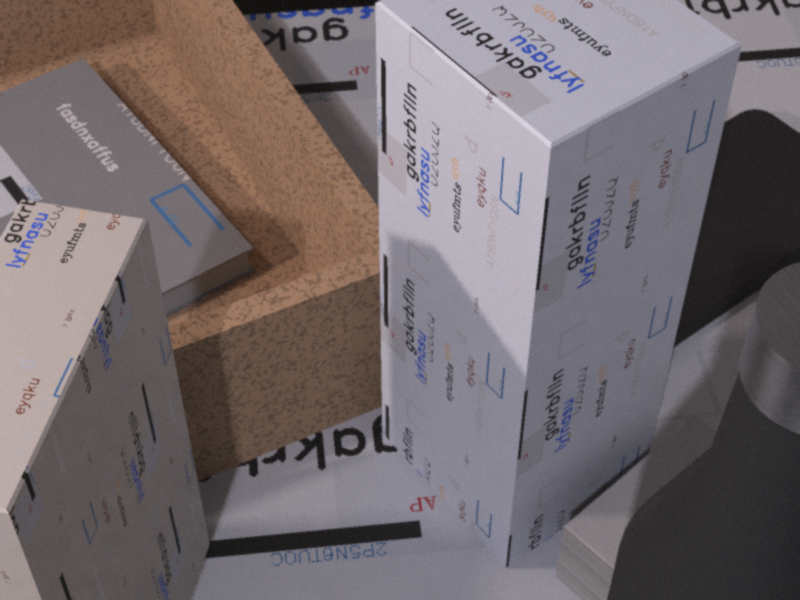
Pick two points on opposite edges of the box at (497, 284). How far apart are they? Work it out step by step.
True span ≈ 9.8 cm
Edges: (380, 284), (686, 284)
Span in the image = 686 − 380 = 306 px
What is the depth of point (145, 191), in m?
0.588
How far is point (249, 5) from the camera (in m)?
1.911
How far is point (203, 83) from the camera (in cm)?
63.2
